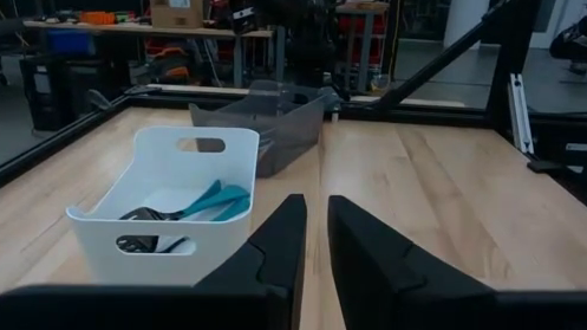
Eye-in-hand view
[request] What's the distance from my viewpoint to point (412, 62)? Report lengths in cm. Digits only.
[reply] 439.5
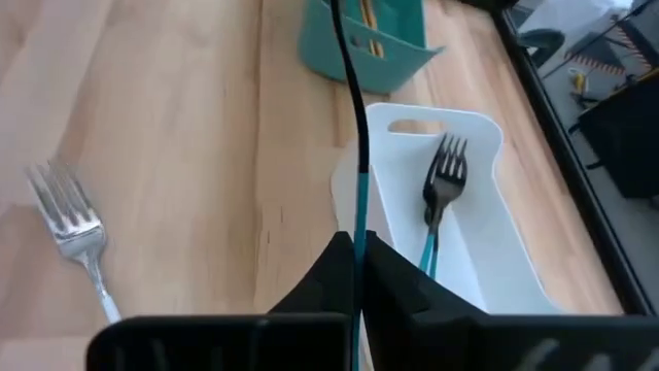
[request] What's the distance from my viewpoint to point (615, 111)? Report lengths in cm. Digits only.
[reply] 198.6
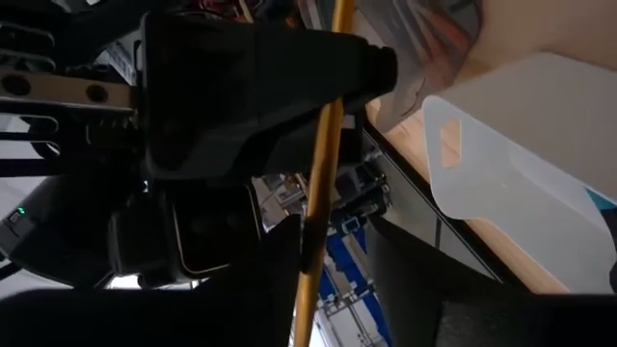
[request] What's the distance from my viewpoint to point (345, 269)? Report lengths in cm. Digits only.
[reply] 505.0
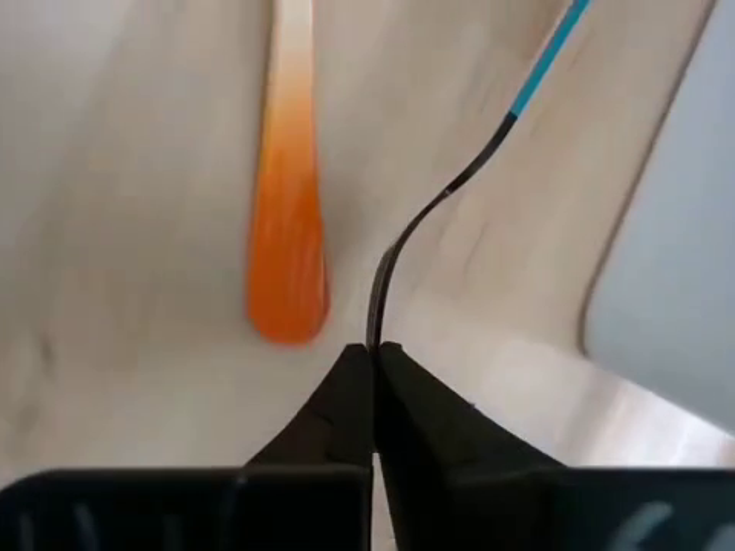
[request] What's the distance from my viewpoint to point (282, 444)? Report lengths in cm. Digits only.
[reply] 6.3
